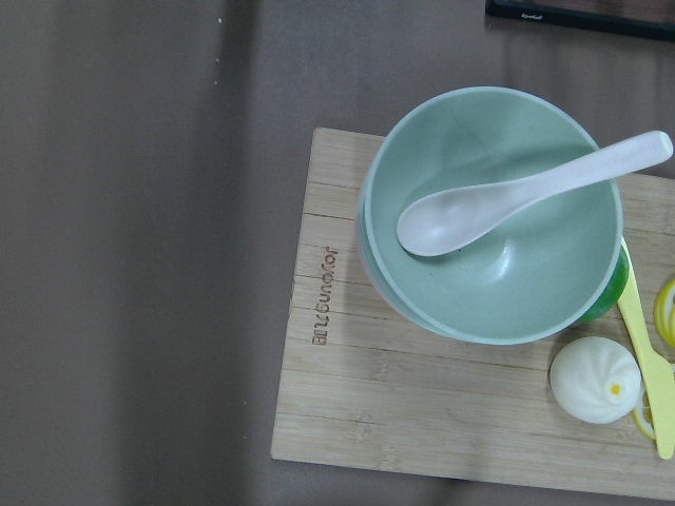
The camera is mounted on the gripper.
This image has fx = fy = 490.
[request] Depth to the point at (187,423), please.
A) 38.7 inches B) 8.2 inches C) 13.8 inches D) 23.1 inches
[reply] C
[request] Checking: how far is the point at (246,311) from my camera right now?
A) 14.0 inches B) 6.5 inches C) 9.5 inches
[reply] A
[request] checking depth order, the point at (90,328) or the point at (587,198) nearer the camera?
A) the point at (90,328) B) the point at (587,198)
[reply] B
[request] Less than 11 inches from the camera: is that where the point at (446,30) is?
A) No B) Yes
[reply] A
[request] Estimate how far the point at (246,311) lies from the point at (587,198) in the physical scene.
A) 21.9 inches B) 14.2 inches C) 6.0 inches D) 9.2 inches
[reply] D
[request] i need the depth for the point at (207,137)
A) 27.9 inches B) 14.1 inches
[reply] B
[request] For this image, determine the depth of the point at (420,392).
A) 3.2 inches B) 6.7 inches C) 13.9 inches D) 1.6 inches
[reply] C
